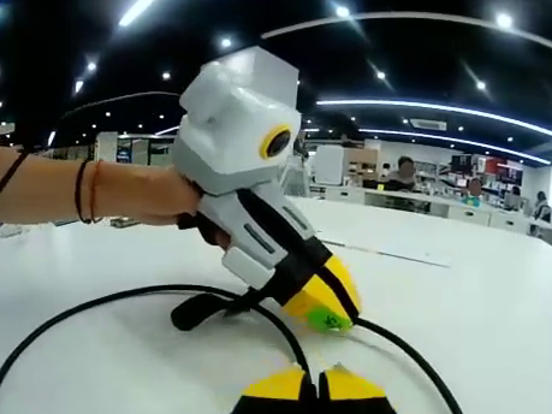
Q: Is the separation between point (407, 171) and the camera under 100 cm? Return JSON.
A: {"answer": false}
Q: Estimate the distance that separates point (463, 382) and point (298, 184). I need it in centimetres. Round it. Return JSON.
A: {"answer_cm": 266}
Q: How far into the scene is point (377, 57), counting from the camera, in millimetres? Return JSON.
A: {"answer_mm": 3135}
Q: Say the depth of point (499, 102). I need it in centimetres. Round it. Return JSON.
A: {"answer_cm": 301}
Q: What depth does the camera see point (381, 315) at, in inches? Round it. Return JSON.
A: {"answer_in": 7}
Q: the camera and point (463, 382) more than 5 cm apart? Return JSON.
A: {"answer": true}
